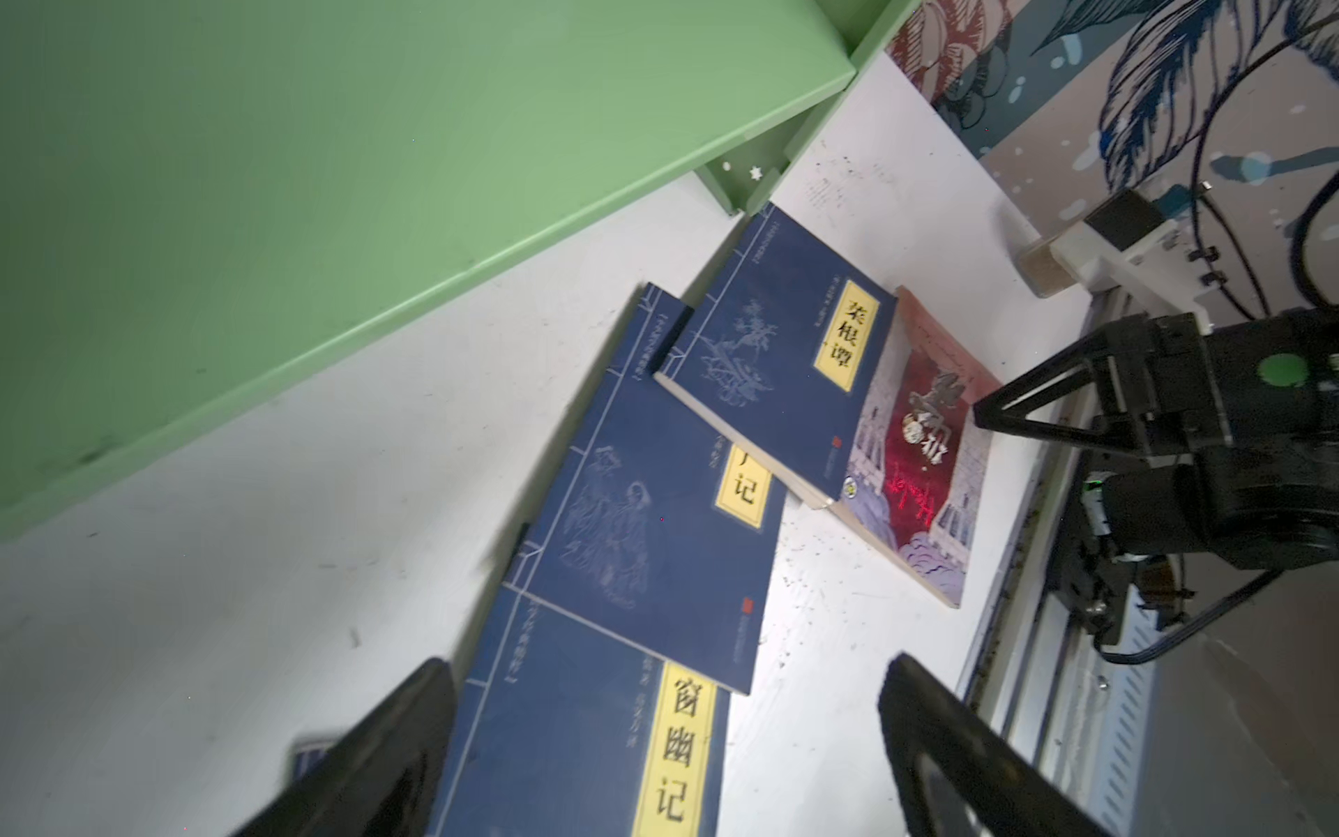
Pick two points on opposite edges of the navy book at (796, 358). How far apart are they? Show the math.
Actual size ≈ 12.8 cm
Edge pixels: (709, 291), (861, 408)
Size in the image = √((861 − 709)² + (408 − 291)²) = 192 px
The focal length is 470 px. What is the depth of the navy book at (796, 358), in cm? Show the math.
Depth = focal length × actual size ÷ size in the image = 470 × 12.8 ÷ 192 = 31.3 cm
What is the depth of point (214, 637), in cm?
18.6
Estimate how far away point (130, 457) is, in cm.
9.8
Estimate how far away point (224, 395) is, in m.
0.106
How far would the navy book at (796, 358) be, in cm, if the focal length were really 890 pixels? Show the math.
Depth = focal length × actual size ÷ size in the image = 890 × 12.8 ÷ 192 = 59.3 cm
